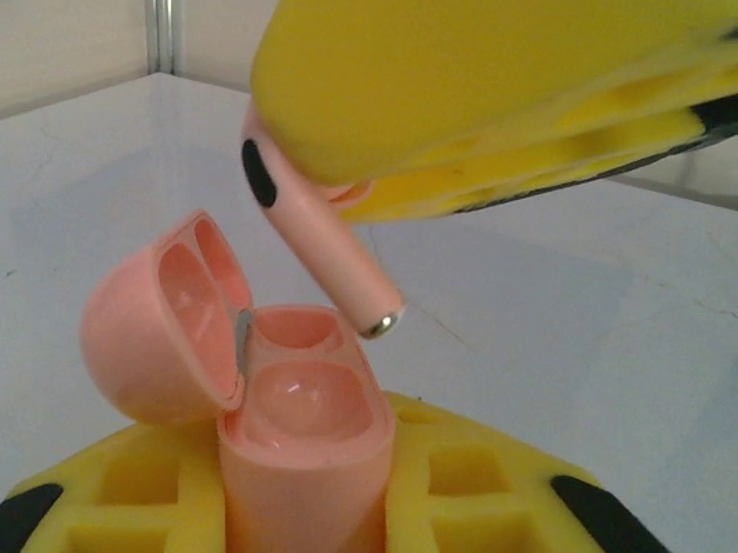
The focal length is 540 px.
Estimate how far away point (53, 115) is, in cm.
56.1
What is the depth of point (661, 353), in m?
0.31
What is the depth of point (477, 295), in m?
0.35
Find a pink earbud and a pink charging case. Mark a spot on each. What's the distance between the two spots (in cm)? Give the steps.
Pink earbud: pixel (317, 254), depth ≈ 5.6 cm
Pink charging case: pixel (298, 435), depth ≈ 6.2 cm
Gap across the image ≈ 2.1 cm
Depth gap = 6.2 − 5.6 = 0.6 cm
Straight-line distance = √(gap across the image² + depth gap²) = √(2.1² + 0.6²) = 2.2 cm
